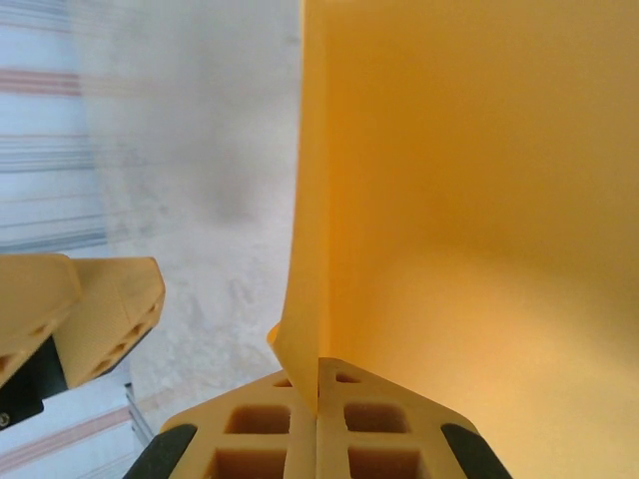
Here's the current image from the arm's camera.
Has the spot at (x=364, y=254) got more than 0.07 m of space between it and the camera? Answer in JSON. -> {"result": true}
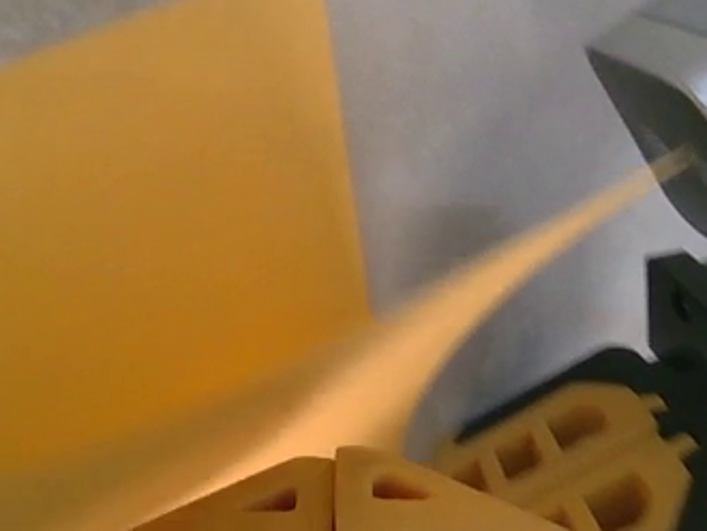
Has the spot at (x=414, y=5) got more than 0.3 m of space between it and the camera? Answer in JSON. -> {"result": false}
